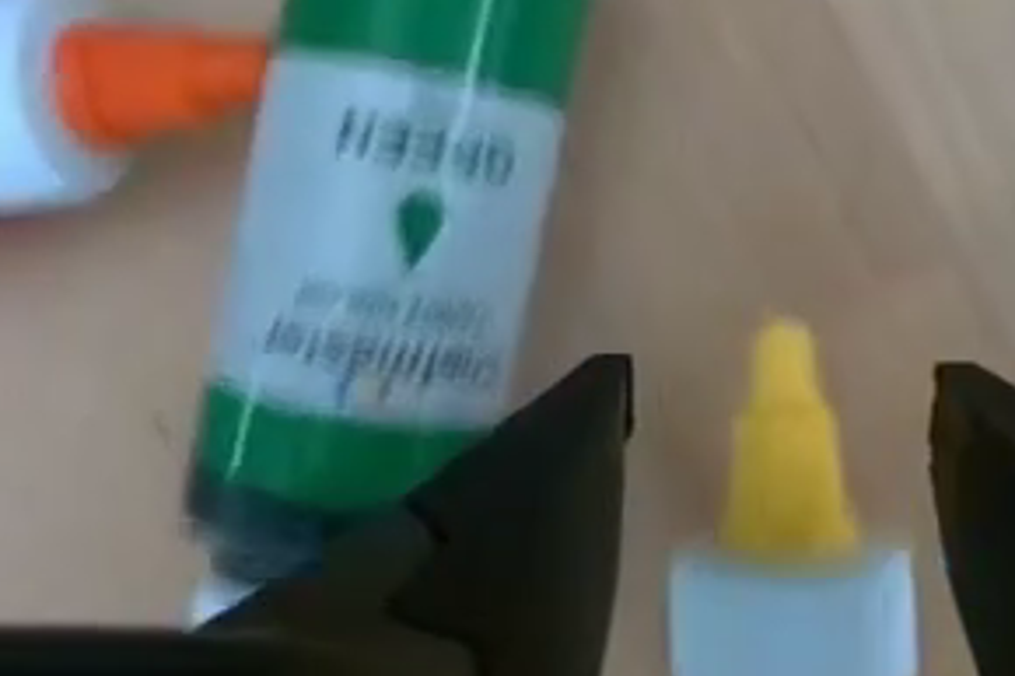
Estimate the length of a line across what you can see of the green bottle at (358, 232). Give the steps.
Actual span ≈ 3.3 cm
Opposite edges: (242, 209), (537, 268)
Span in the image = √((537 − 242)² + (268 − 209)²) = 301 px
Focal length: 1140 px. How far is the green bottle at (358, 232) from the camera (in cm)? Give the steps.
Depth = focal length × actual span ÷ span in the image = 1140 × 3.3 ÷ 301 = 12.5 cm
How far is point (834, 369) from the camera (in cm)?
14.6
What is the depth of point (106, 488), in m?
0.155
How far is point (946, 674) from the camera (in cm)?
14.2
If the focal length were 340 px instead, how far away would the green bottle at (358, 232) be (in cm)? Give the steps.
Depth = focal length × actual span ÷ span in the image = 340 × 3.3 ÷ 301 = 3.7 cm
